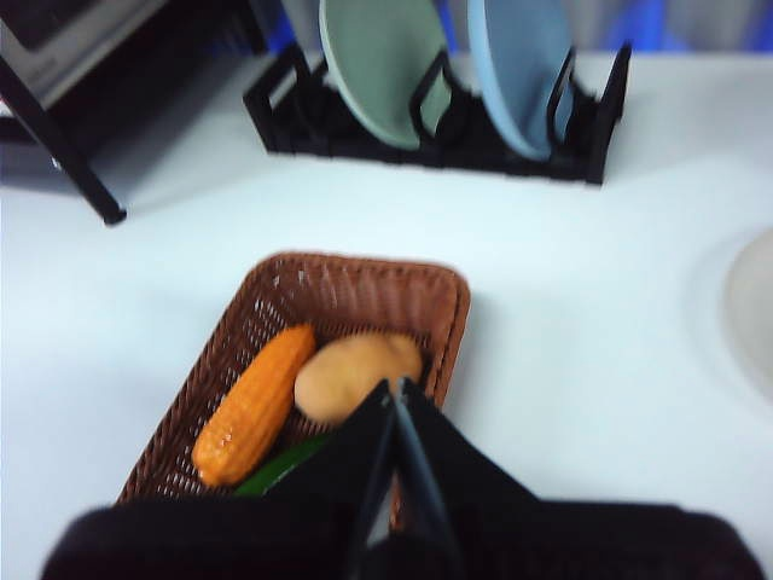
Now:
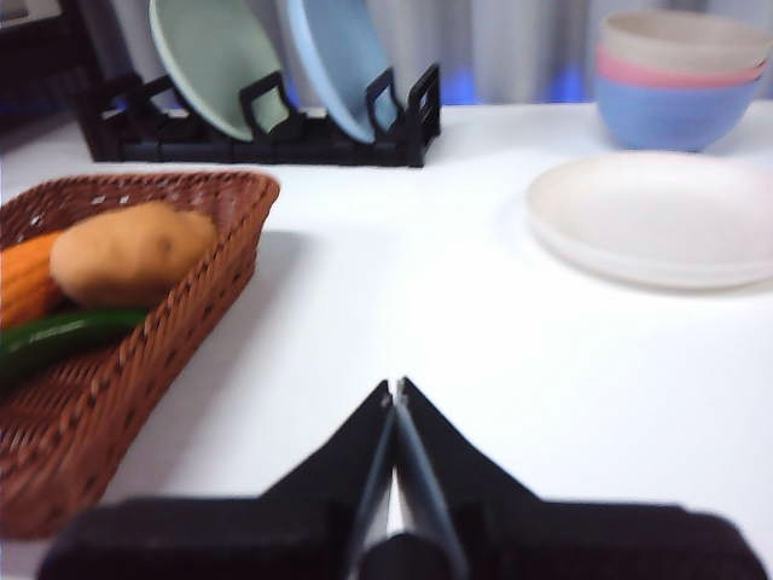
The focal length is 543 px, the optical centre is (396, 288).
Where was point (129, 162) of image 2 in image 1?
[302, 158]
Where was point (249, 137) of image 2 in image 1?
[416, 144]
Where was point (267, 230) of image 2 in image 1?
hidden
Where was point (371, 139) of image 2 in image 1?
[546, 156]
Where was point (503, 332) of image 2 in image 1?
[690, 476]
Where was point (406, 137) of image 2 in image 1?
[587, 147]
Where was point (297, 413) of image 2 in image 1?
hidden
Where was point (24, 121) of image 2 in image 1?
[187, 72]
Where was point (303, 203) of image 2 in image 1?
[477, 240]
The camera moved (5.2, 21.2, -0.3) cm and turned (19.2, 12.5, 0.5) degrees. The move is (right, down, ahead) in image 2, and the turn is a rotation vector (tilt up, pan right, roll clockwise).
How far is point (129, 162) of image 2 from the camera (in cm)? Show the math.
Match in image 1: (302, 158)
Lens distortion: small
With the camera's turn undone = (302, 158) rotated by (-19.2, -12.5, -0.5) degrees = (175, 342)
Shift in y = 342 - 162 = 180 px
Pixels from centre = 342 - 288 = 54 px
Depth = (focal length · move down - pixels from centre · move ahead) / shift = (543 · 21.2 - 54 · (-0.3)) / 180 = (11511.6 - (-16.2)) / 180 = 11527.8 / 180 = 64.0 cm
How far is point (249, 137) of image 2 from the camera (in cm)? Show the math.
Match in image 1: (416, 144)
Lens distortion: small
With the camera's turn undone = (416, 144) rotated by (-19.2, -12.5, -0.5) degrees = (296, 330)
Shift in y = 330 - 137 = 193 px
Pixels from centre = 330 - 288 = 42 px
Depth = (focal length · move down - pixels from centre · move ahead) / shift = (543 · 21.2 - 42 · (-0.3)) / 193 = (11511.6 - (-12.6)) / 193 = 11524.2 / 193 = 59.7 cm
